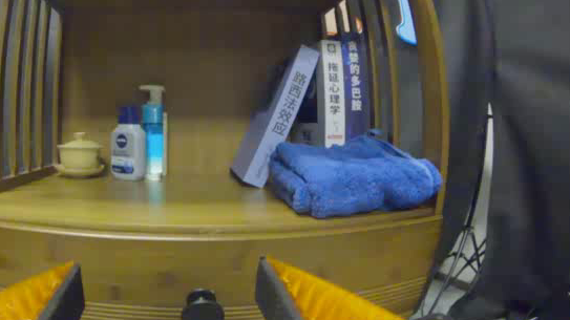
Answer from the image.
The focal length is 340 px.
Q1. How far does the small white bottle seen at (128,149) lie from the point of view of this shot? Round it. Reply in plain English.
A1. As far as I can tell, the small white bottle seen at (128,149) is 0.52 m from the camera.

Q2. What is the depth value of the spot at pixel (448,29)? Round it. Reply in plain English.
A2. In this image, the depth of the spot at pixel (448,29) is roughly 0.89 m.

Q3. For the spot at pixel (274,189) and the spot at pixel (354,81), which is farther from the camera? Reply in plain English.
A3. Seen from the camera, of the spot at pixel (274,189) and the spot at pixel (354,81) the further one is the spot at pixel (354,81).

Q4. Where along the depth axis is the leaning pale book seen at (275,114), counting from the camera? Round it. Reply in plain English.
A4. Along the camera's viewing axis, the leaning pale book seen at (275,114) is 0.51 m out.

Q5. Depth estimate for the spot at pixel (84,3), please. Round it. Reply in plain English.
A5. The spot at pixel (84,3) lies at roughly 0.50 m from the camera.

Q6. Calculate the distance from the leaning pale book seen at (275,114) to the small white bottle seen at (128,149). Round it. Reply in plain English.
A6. Measured point to point, the leaning pale book seen at (275,114) and the small white bottle seen at (128,149) are 0.25 m apart.

